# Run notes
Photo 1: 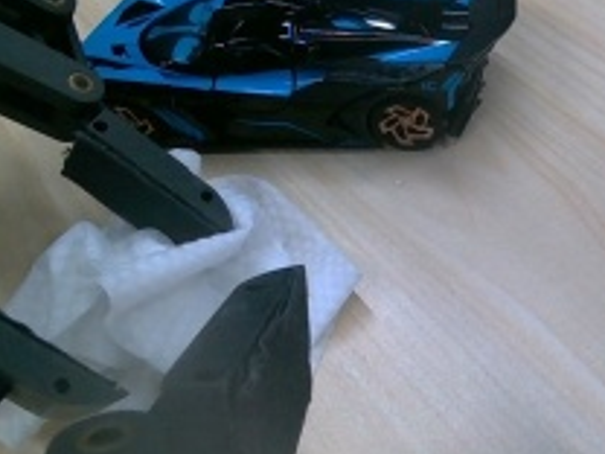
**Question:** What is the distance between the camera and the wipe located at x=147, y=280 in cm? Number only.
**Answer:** 14.6

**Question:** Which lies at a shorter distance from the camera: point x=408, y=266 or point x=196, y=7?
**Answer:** point x=408, y=266

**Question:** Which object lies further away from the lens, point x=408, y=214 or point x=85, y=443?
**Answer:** point x=408, y=214

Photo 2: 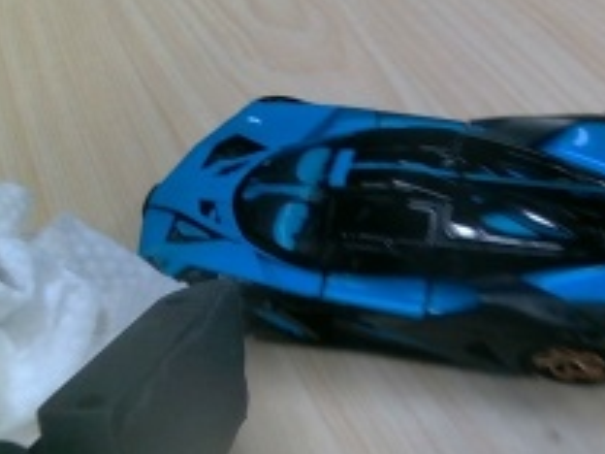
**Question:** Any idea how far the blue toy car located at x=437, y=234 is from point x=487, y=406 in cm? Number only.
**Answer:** 4.3

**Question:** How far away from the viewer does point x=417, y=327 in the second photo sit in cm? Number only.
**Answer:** 14.0

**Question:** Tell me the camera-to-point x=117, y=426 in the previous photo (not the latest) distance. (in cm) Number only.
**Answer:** 7.0

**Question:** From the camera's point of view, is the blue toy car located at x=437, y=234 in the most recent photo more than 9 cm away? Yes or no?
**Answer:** yes

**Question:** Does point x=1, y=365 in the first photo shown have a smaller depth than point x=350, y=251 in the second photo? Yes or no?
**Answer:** yes

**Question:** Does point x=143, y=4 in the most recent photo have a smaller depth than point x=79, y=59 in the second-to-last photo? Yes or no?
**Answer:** no

